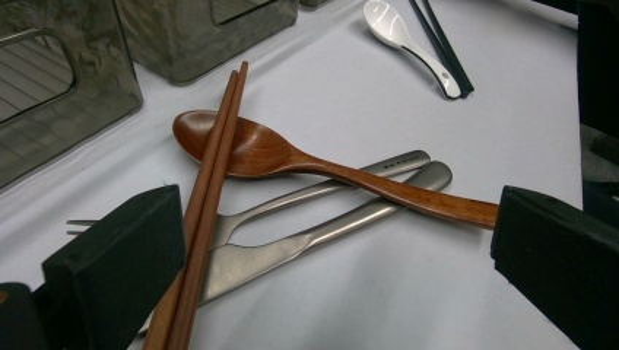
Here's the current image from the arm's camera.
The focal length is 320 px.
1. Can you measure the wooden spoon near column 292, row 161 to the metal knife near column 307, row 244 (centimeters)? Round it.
5 centimeters
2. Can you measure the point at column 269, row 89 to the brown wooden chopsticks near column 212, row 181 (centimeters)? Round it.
10 centimeters
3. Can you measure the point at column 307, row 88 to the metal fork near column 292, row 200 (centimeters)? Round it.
11 centimeters
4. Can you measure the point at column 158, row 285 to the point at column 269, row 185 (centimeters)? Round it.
10 centimeters
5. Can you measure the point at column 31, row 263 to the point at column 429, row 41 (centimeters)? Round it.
35 centimeters
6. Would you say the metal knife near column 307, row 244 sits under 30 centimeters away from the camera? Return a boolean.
True
